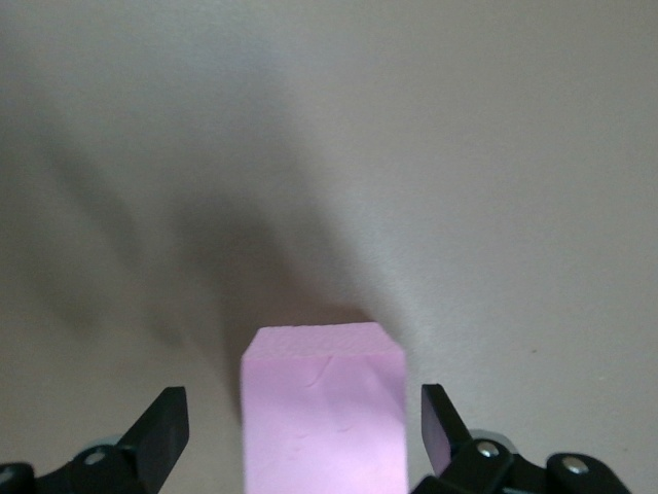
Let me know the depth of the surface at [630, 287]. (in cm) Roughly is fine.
About 21 cm.

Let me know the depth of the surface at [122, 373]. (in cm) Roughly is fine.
About 19 cm.

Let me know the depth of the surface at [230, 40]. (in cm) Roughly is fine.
About 19 cm.

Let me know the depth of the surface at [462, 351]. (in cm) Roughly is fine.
About 20 cm.

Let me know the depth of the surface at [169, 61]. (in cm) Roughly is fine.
About 19 cm.

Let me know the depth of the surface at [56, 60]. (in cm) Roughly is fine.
About 19 cm.

